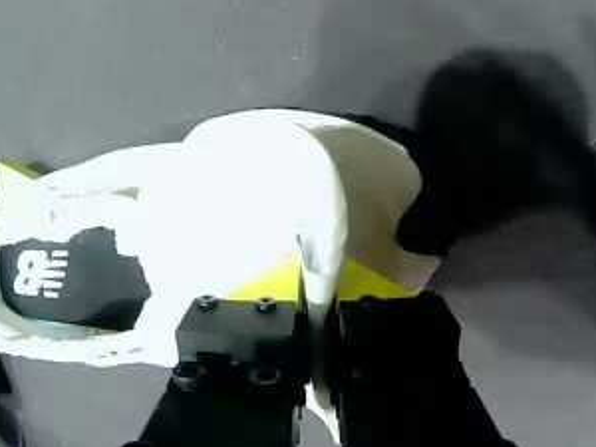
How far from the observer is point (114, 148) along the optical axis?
8.85 inches

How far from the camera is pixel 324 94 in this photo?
17.4cm

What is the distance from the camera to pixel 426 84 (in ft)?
0.521

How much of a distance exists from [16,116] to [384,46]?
264mm

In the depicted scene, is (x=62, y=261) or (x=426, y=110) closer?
(x=426, y=110)

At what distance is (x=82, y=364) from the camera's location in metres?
0.307

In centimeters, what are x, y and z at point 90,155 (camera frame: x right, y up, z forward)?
(-12.7, 3.4, 23.4)

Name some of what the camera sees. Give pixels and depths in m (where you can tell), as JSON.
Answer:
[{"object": "white letter logo", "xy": [34, 275], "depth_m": 0.224}, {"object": "pale shoe", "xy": [231, 193]}, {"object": "dark insole", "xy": [92, 287], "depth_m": 0.212}]

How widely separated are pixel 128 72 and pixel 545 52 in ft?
0.682

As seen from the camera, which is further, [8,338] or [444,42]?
[8,338]

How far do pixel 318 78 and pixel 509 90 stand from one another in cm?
8.2

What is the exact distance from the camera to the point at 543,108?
0.476 ft

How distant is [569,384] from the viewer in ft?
0.573

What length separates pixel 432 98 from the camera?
16.0cm

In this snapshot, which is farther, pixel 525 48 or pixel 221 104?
pixel 221 104

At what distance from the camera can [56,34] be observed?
222 mm

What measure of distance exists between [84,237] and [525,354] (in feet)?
0.755

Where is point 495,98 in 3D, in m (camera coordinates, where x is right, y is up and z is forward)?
(0.080, 0.047, 0.151)
